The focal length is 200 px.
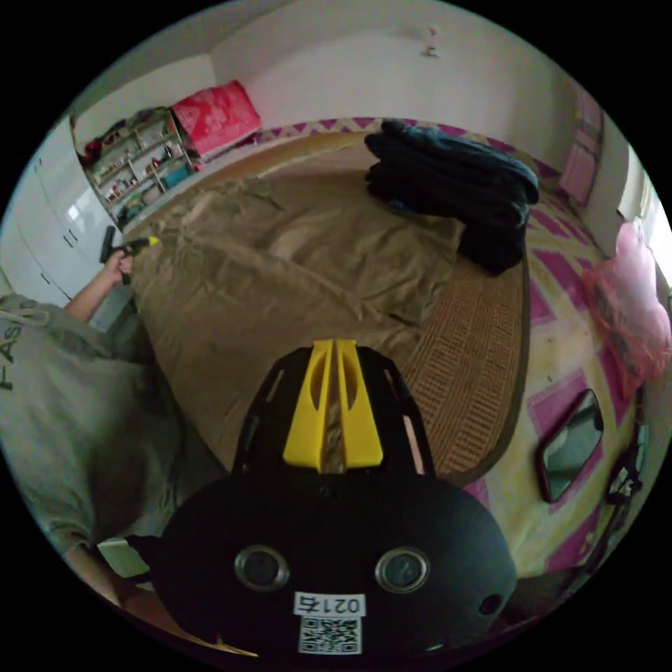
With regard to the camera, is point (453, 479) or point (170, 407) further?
point (170, 407)

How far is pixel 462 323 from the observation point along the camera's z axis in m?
0.213

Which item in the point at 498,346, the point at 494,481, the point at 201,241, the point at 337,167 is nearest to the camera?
the point at 494,481

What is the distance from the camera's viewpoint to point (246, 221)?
15.46 inches

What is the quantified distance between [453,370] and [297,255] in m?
0.279

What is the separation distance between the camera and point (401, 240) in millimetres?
289

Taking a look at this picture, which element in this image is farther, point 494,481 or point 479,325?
point 479,325

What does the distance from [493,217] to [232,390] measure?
43.8 cm

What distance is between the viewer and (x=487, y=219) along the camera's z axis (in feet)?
0.721

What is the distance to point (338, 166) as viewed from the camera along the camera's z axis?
0.534m

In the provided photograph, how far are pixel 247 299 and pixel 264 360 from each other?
0.107 metres

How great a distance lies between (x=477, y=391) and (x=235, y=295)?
13.52 inches

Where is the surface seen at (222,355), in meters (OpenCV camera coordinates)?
(-0.152, 0.019, 0.233)

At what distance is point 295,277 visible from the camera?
27.7cm

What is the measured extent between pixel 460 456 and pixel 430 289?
198 millimetres

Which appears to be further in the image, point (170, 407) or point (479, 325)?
point (170, 407)

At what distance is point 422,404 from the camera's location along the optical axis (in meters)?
0.178

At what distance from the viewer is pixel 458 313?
0.722 ft

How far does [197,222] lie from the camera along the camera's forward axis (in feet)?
1.455

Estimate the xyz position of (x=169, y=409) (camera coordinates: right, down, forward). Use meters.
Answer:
(-0.339, 0.135, 0.300)

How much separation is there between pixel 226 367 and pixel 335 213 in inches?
13.60

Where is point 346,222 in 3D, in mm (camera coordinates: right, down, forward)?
(14, -224, 334)

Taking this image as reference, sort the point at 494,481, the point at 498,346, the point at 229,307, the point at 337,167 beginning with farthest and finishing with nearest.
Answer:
the point at 337,167, the point at 229,307, the point at 498,346, the point at 494,481
